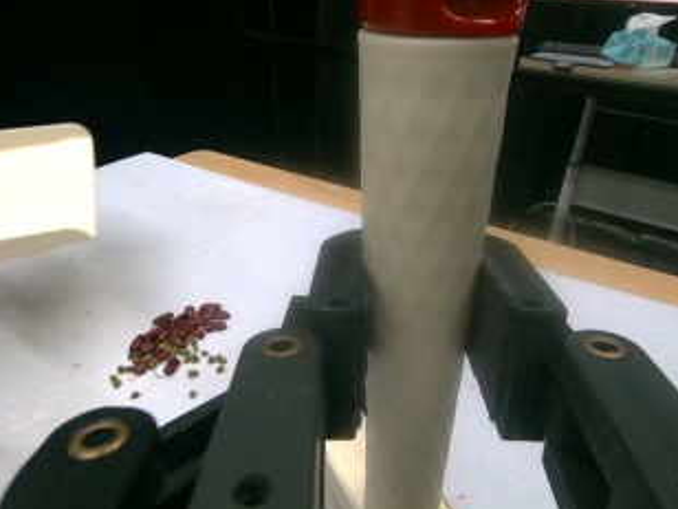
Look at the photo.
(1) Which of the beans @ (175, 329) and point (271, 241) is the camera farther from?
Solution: Point (271, 241) is deeper.
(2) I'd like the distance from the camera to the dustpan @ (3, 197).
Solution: The depth is 37.3 cm.
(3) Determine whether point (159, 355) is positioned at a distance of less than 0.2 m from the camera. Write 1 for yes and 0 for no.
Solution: 0
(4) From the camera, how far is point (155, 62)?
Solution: Close to 144.4 cm.
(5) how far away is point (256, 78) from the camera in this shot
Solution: Its depth is about 163.9 cm.
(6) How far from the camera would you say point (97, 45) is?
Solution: Around 129.7 cm.
